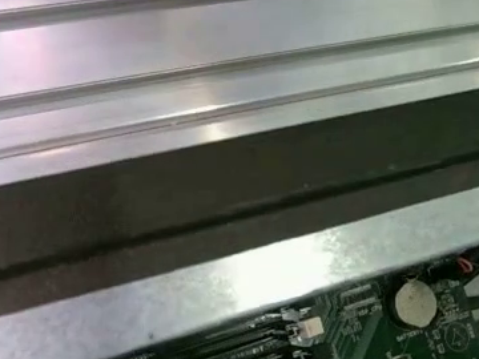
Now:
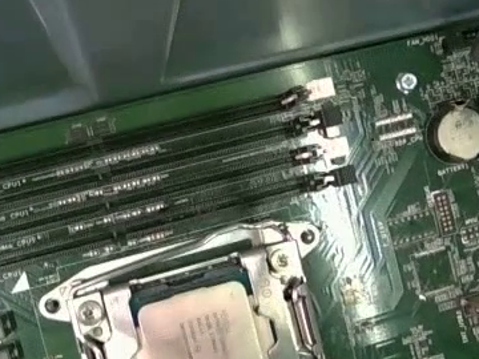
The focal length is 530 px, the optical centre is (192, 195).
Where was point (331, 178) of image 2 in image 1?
[308, 354]
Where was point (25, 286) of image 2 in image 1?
out of view
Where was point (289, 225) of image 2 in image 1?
out of view
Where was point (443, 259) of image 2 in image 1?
out of view
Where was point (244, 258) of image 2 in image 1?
out of view
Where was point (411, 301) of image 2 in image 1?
out of view
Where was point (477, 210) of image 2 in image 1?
out of view
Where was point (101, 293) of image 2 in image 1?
out of view
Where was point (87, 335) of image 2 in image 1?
out of view
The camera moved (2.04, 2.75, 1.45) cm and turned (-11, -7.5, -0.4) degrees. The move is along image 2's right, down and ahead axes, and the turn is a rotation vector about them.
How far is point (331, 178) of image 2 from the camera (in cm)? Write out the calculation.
Match in image 1: (308, 354)
Lens distortion: small
Corrected for the turn = (308, 354) rotated by (11, 7.5, 0.4) degrees = (377, 253)
Disparity in y = 253 - 178 = 75 px
Pixels from centre = 253 - 195 = 58 px
Depth = (focal length * move down - pixels from centre * move ahead) / disparity = (530 * 2.75 - 58 * 1.45) / 75 = (1457.5 - 84.1) / 75 = 1373.4 / 75 = 18.3 cm
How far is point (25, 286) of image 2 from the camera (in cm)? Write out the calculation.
Match in image 1: out of view, so can't triangulate
Estimated depth ~ 18.3 cm
